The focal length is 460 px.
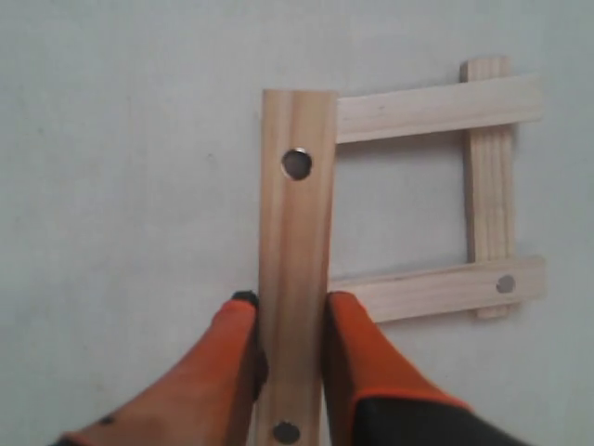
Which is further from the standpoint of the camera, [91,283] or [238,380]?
[91,283]

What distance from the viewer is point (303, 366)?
89 mm

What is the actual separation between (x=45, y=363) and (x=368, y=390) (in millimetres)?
157

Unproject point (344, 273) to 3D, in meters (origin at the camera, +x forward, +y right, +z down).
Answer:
(0.193, 0.021, 0.030)

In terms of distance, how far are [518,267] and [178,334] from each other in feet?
0.47

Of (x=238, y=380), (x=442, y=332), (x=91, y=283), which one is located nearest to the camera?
(x=238, y=380)

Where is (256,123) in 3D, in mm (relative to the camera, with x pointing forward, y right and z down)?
(178, -15, -31)

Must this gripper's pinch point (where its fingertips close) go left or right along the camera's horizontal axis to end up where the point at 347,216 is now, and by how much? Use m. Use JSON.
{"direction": "right", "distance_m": 0.022}

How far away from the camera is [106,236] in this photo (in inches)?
6.87

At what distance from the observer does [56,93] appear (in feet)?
0.54

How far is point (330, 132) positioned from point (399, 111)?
0.299 ft

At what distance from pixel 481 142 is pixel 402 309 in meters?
0.08

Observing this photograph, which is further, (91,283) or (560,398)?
(560,398)

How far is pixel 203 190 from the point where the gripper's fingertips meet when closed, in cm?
7.7

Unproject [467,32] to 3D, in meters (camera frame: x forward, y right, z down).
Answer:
(0.187, 0.070, -0.069)

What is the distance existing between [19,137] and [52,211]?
0.094ft

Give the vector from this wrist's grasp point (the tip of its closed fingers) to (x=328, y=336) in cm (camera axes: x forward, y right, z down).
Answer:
(-2.8, 0.7, -0.5)

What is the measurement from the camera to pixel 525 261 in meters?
0.20

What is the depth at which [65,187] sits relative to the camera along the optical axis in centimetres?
17.0

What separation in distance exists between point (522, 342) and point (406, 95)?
129mm

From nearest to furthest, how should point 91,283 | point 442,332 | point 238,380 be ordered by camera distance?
1. point 238,380
2. point 91,283
3. point 442,332

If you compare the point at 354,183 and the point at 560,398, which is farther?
the point at 560,398

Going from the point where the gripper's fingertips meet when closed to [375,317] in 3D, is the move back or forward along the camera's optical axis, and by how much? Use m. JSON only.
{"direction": "forward", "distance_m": 0.070}

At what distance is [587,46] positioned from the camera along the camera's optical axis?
19.7 cm

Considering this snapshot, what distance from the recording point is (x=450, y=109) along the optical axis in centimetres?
17.6

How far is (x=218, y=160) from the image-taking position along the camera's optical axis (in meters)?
0.18

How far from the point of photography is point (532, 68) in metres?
0.19
